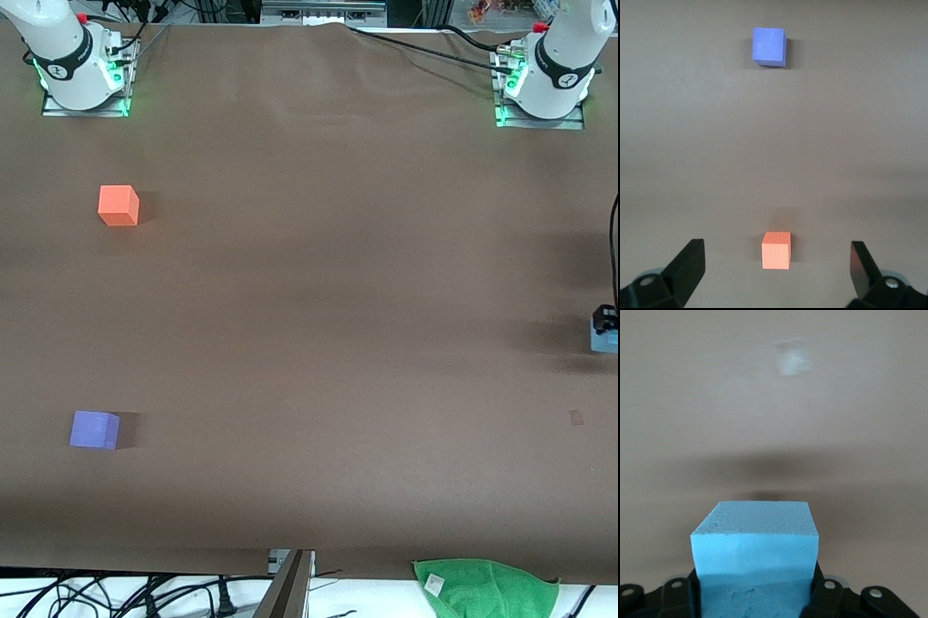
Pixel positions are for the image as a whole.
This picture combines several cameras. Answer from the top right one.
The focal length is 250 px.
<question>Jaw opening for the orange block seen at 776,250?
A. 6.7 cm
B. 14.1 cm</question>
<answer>A</answer>
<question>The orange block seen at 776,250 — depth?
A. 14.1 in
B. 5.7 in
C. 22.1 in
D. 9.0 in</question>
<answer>C</answer>
